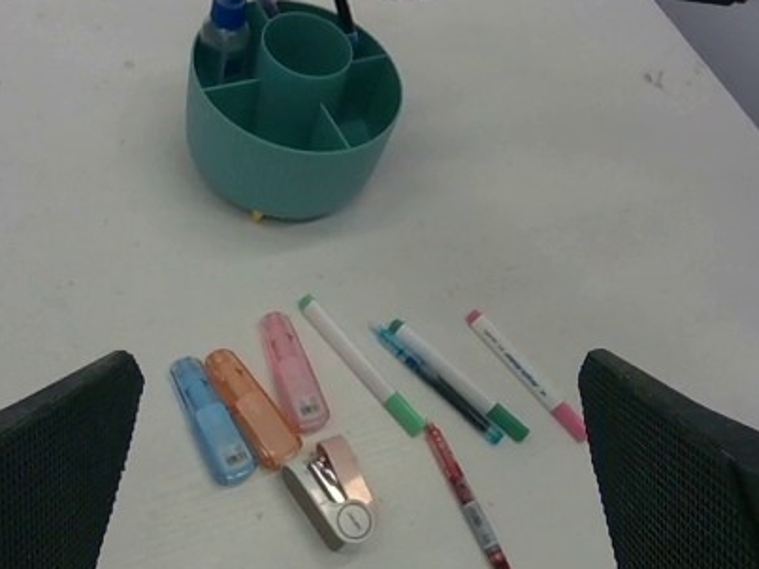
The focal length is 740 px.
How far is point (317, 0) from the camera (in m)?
0.700
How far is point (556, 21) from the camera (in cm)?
80.2
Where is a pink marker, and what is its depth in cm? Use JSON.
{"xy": [562, 411], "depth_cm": 53.2}
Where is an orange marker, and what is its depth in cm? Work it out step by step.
Position in the image: (264, 426)
Edges: (209, 354), (287, 459)
Span in pixels = √((287 - 209)² + (459 - 354)²) = 131 px
Physical span ≈ 8.4 cm
Depth = focal length × physical span / span in pixels = 740 × 8.4 / 131 = 47.5 cm
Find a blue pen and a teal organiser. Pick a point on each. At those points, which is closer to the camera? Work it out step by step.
Blue pen: pixel (226, 455), depth ≈ 43.7 cm
Teal organiser: pixel (324, 125), depth ≈ 49.9 cm
Compare the depths: 43.7 < 49.9
Answer: blue pen
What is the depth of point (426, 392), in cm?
51.3
